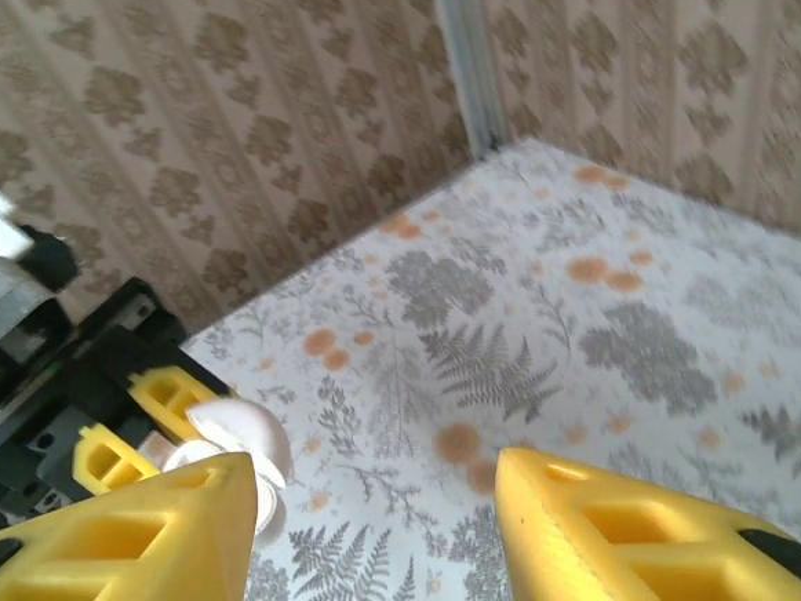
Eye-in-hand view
- the lid at (237,425) left or right of hand: Left
- approach-axis distance from the gripper tips to the lid at (237,425): 0.078 m
